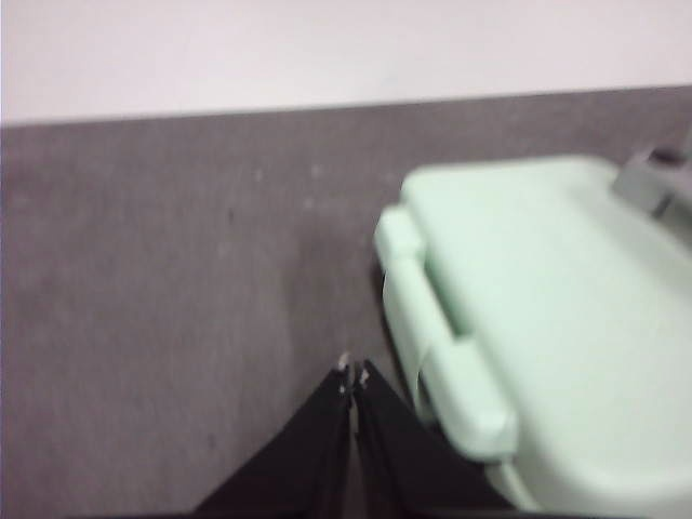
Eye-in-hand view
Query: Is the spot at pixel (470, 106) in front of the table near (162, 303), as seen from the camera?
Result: No.
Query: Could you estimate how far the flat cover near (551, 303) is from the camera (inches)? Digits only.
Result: 9.6
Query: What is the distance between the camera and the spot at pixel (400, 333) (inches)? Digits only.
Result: 11.3
